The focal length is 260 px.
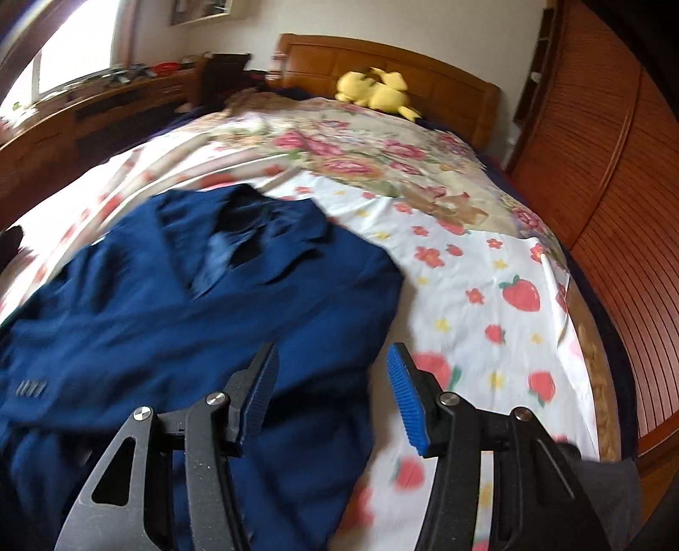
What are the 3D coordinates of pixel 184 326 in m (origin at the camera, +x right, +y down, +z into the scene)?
(-0.151, 0.042, 0.233)

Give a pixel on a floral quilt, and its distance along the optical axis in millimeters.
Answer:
(348, 157), 691 millimeters

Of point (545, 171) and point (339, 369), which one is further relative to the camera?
point (545, 171)

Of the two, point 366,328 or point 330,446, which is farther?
point 366,328

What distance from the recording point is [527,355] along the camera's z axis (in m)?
0.268

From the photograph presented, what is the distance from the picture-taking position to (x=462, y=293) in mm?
348

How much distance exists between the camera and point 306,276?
0.288 m

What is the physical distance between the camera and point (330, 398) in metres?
0.201

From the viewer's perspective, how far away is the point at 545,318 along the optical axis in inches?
11.84

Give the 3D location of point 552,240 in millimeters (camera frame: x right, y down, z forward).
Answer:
(516, -104, 451)

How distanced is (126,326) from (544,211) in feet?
4.018

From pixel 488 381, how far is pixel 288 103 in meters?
1.347

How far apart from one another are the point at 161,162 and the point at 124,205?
19.6cm

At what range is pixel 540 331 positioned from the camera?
28.9 centimetres

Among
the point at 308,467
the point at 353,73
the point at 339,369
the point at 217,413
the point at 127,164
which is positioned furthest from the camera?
the point at 353,73

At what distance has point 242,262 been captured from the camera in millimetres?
308

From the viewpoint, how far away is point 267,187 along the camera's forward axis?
0.470 meters

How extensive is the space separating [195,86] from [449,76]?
131.8cm
